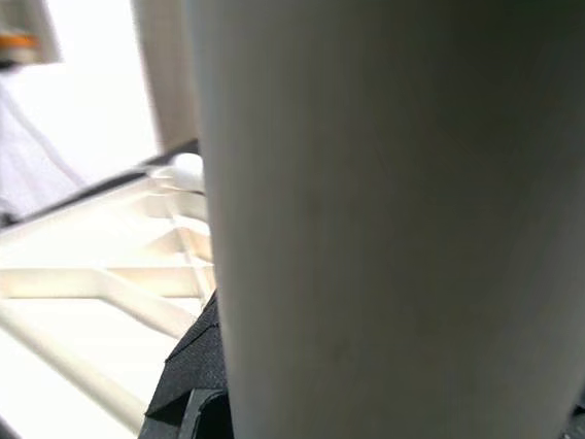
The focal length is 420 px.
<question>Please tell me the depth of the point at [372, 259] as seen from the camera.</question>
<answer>It's about 4.6 centimetres away.</answer>
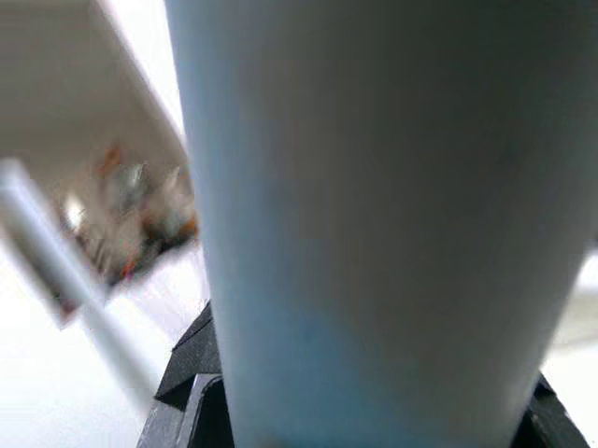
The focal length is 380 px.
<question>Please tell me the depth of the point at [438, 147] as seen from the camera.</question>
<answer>It's about 3.7 centimetres away.</answer>
